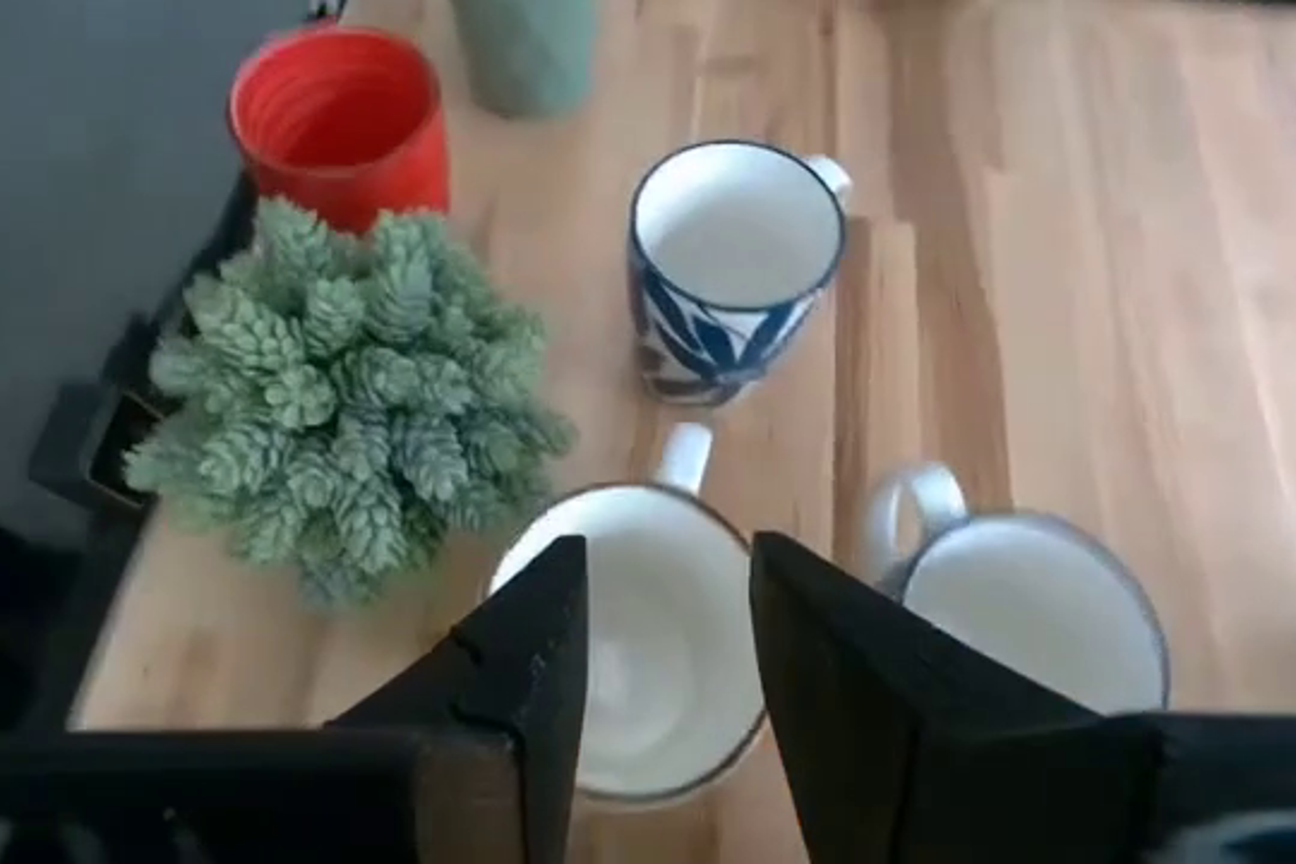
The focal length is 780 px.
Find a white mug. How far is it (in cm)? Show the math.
Pixel: (673, 685)
Edge pixels: (590, 488), (718, 778)
Apparent size = √((718 - 590)² + (778 - 488)²) = 317 px
Actual size ≈ 9.2 cm
Depth = focal length × actual size / apparent size = 780 × 9.2 / 317 = 22.6 cm
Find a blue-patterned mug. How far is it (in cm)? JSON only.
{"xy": [738, 224], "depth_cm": 33.1}
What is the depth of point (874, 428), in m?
0.389
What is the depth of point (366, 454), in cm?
24.5
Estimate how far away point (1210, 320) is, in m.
0.423
